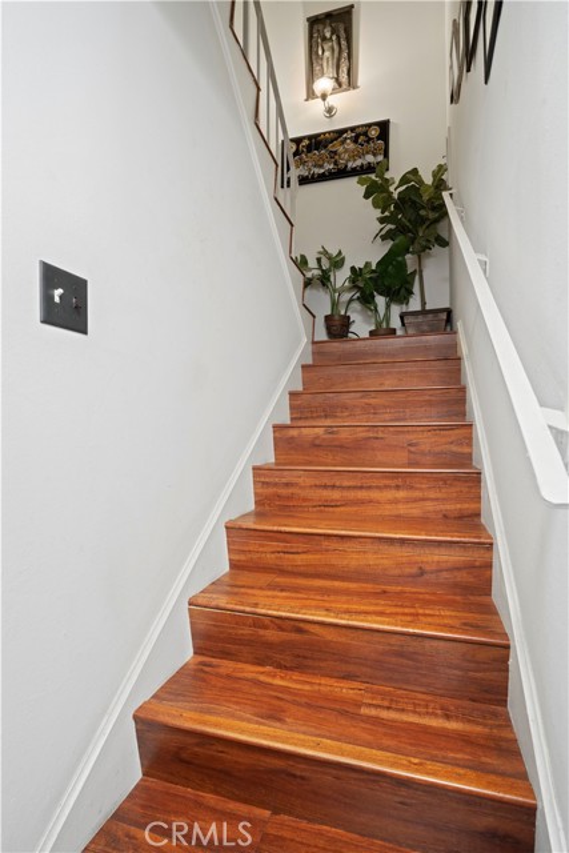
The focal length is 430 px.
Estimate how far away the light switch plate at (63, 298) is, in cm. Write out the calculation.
Edges: (41, 261), (86, 335)
True size ~ 17.2 cm
Apparent size = sqrt((86 - 41)**2 + (335 - 261)**2) = 87 px
Depth = focal length * true size / apparent size = 430 * 17.2 / 87 = 85.0 cm
